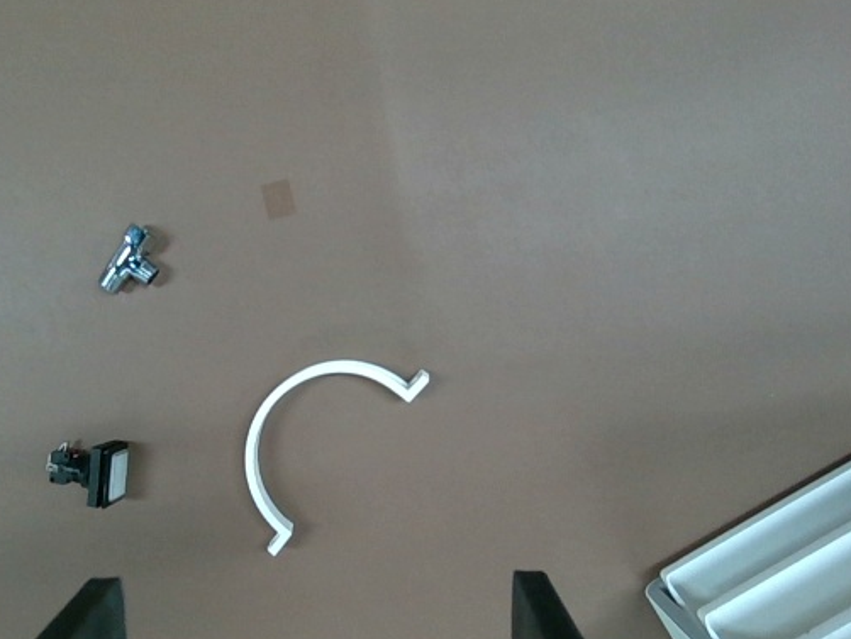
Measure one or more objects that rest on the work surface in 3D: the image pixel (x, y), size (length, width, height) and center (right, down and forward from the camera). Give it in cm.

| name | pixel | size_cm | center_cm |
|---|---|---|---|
| black electrical switch | [100, 470] | [6.4, 4.8, 3.1] | [-27.8, 12.5, 51.3] |
| white curved plastic part | [407, 390] | [19.4, 9.2, 2.2] | [-9.3, 9.2, 53.7] |

